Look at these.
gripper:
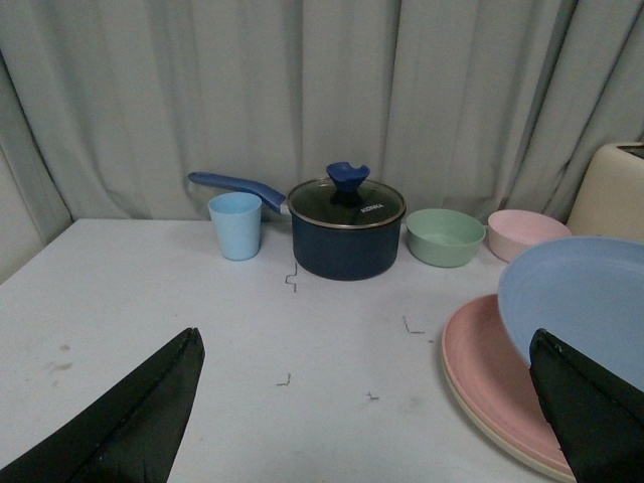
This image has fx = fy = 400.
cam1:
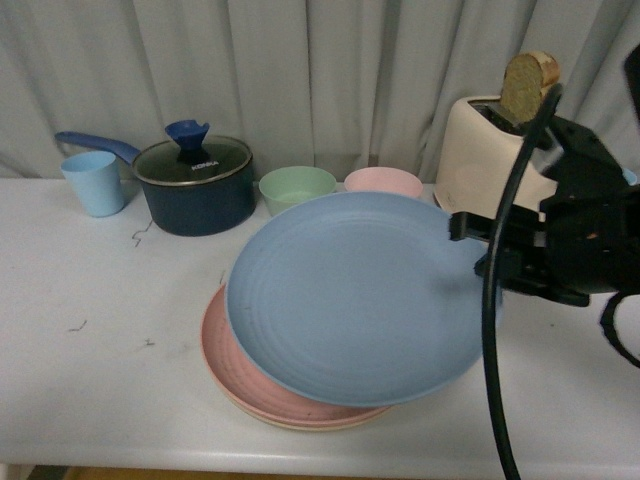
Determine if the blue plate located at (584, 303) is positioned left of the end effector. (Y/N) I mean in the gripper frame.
N
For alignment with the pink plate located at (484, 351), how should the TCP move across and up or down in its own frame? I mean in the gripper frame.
Correction is 16.7 centimeters right and 24.4 centimeters down.
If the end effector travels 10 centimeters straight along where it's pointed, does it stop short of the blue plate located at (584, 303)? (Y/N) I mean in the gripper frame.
Y
